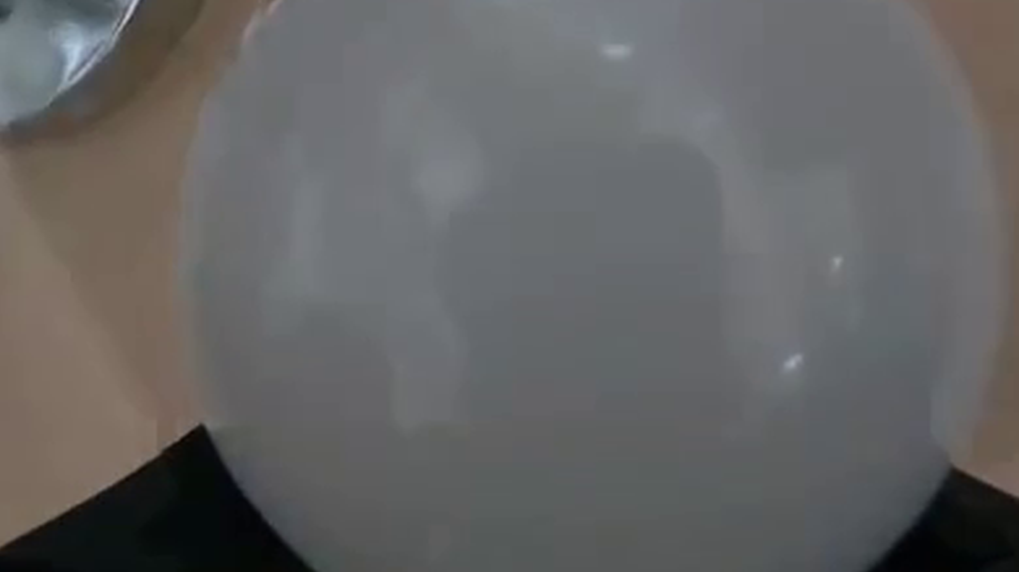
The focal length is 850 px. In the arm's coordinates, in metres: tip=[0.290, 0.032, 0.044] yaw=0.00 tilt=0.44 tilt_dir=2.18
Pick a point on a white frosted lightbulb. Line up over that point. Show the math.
White frosted lightbulb: pixel (602, 246)
Spot straight below the gripper: (517, 371)
Error right in the image ≈ 0.014 m
Error up in the image ≈ 0.017 m
Image right, in the arm's axes = (cos(yaw), sin(yaw)) = (cos(0.00), sin(0.00)) = (1.000, 0.000)
Image up, in the arm's axes = (-sin(yaw), cos(yaw)) = (0.000, 1.000)
Move = error right × image right + error up × image up = 0.014 × (1.000, 0.000) + 0.017 × (0.000, 1.000) = (0.014, 0.017) m
Goal = tip + move = (0.290, 0.032) + (0.014, 0.017) = (0.304, 0.049) m
Length of the move = √(0.014² + 0.017²) = 0.022 m
Lined up before the move (within 0.02 m)? 0.022 ≥ 0.02, so no
